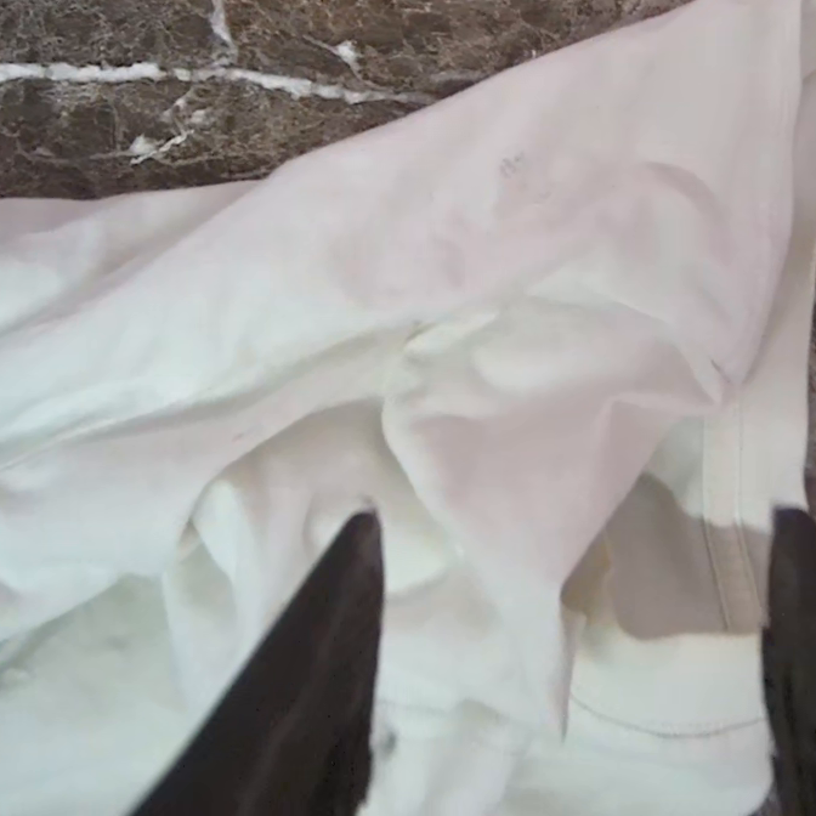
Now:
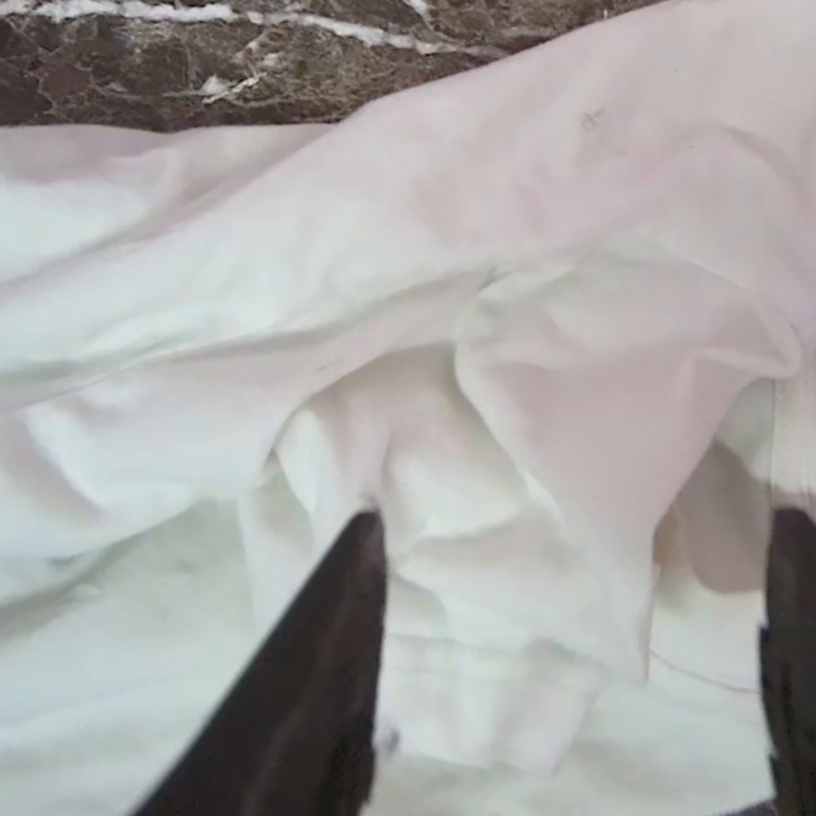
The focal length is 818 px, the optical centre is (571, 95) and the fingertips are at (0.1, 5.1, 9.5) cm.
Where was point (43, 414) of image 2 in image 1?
out of view
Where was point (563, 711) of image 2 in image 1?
[490, 770]
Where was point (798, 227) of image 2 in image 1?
[718, 262]
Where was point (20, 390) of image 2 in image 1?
out of view
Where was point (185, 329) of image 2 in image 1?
[103, 405]
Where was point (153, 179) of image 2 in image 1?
[69, 253]
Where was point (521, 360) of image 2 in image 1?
[445, 412]
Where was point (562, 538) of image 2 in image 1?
[483, 595]
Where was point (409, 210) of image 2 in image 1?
[325, 270]
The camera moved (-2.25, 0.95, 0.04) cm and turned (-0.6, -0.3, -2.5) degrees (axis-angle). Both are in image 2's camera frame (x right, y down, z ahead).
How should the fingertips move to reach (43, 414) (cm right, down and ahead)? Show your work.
In image 1: out of view, so can't triangulate
Depth by eye ≈ 19.7 cm
Right of the camera ≈ -12.8 cm
Down from the camera ≈ 7.2 cm
From the fingertips = (right, down, depth) − fingertips = (-12.8, 7.2, 19.7) − (0.1, 5.1, 9.5) = (-12.9, 2.1, 10.2) cm
Between the fingers? no
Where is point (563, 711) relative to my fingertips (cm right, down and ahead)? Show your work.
In image 1: (490, 770)
Lens distortion: small
Without the rotation = (490, 770) rotated by (0.6, 0.3, 2.5) degrees = (466, 751)
Shift in x = 466 − 563 = -97 px
Pixels from centre = 466 − 571 = -105 px
Depth = (focal length × move right − pixels from centre × move ahead) ÷ shift = (818 × (-2.25) − (-105) × 0.04) ÷ (-97) = (-1840.5 − (-4.2)) ÷ (-97) = -1836.3 ÷ (-97) = 18.9 cm
Right of the camera ≈ -0.2 cm
Down from the camera ≈ 13.3 cm
From the fingertips = (right, down, depth) − fingertips = (-0.2, 13.3, 18.9) − (0.1, 5.1, 9.5) = (-0.3, 8.2, 9.4) cm
Between the fingers? no
